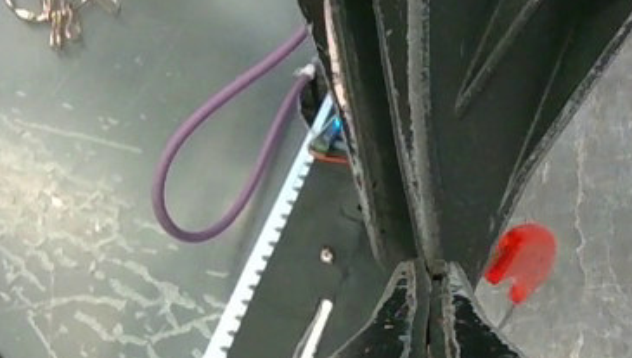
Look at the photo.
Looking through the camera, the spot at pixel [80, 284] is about 0.54 meters away.
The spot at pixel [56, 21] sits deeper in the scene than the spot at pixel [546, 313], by 0.18 meters.
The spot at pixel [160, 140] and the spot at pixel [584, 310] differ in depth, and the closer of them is the spot at pixel [584, 310].
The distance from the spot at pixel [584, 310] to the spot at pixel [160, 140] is 0.33 meters.
